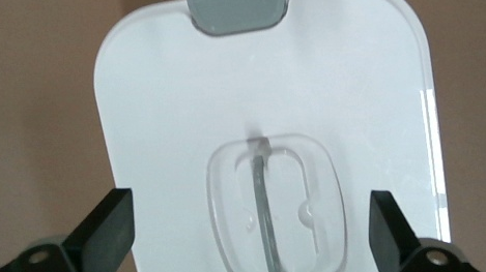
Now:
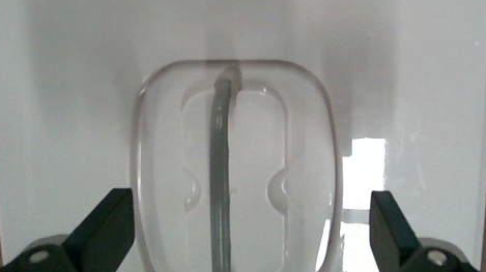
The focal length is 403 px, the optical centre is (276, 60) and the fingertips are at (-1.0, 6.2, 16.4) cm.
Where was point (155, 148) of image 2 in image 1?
[223, 197]
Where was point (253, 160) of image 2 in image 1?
[285, 197]
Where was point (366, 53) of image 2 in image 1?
[346, 122]
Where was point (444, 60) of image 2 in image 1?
[398, 120]
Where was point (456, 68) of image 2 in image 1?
[407, 124]
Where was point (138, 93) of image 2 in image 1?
[206, 164]
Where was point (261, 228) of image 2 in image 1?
[298, 239]
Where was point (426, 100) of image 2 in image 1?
[391, 147]
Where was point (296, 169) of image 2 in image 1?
[315, 199]
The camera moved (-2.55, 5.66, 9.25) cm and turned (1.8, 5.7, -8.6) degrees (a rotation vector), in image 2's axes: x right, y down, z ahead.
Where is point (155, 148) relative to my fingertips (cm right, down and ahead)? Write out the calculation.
In image 1: (223, 197)
Lens distortion: small
Without the rotation = (223, 197) rotated by (-1.8, -5.7, 8.6) degrees = (159, 201)
Disparity in y = 201 - 148 = 53 px
Pixels from centre = 201 - 60 = 141 px
Depth = (focal length * move down - pixels from centre * move ahead) / disparity = (403 * 5.66 - 141 * 9.25) / 53 = (2280.98 - 1304.25) / 53 = 976.73 / 53 = 18.4 cm
Right of the camera = (x - centre x) * depth / focal length = (155 - 276) * 18.4 / 403 = -5.5 cm
Down from the camera = (y - centre y) * depth / focal length = (148 - 60) * 18.4 / 403 = 4.0 cm
From the fingertips = (right, down, depth) - fingertips = (-5.5, 4.0, 18.4) - (-1.0, 6.2, 16.4) = (-4.5, -2.2, 2.0) cm
Between the fingers? no
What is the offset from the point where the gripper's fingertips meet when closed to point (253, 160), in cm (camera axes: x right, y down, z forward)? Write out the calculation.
In image 1: (285, 197)
Lens distortion: small
Without the rotation = (285, 197) rotated by (-1.8, -5.7, 8.6) degrees = (223, 209)
Disparity in y = 209 - 160 = 49 px
Pixels from centre = 209 - 60 = 149 px
Depth = (focal length * move down - pixels from centre * move ahead) / disparity = (403 * 5.66 - 149 * 9.25) / 49 = (2280.98 - 1378.25) / 49 = 902.73 / 49 = 18.4 cm
Right of the camera = (x - centre x) * depth / focal length = (253 - 276) * 18.4 / 403 = -1.1 cm
Down from the camera = (y - centre y) * depth / focal length = (160 - 60) * 18.4 / 403 = 4.6 cm
From the fingertips = (right, down, depth) - fingertips = (-1.1, 4.6, 18.4) - (-1.0, 6.2, 16.4) = (-0.1, -1.6, 2.0) cm
Between the fingers? no
